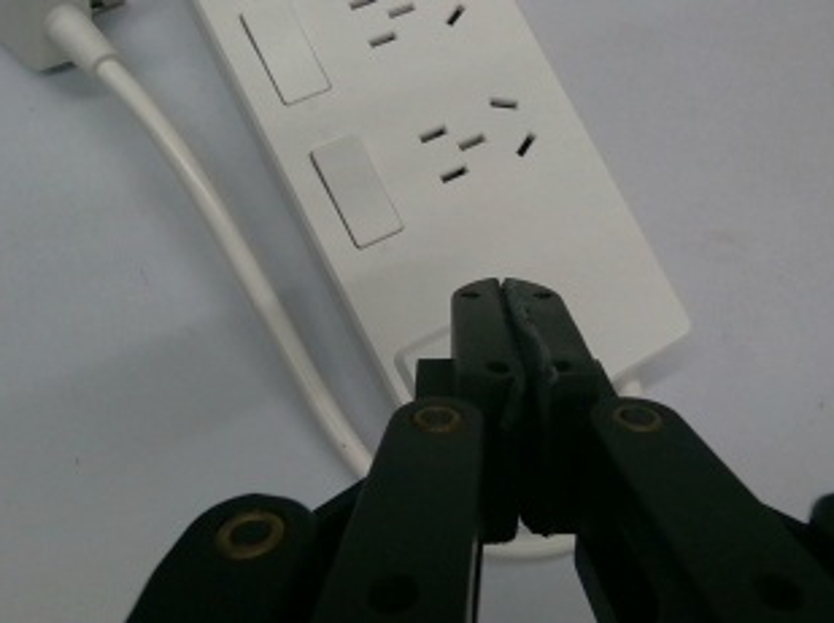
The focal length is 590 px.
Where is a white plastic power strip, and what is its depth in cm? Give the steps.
Position in the image: (457, 163)
Edge pixels: (313, 242), (573, 110)
Span in the image = sqrt((573 - 313)^2 + (242 - 110)^2) = 292 px
Physical span: about 8.4 cm
Depth = focal length * physical span / span in the image = 590 * 8.4 / 292 = 17.0 cm
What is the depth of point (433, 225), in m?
0.159
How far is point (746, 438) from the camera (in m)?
0.193
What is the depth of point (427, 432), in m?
0.071
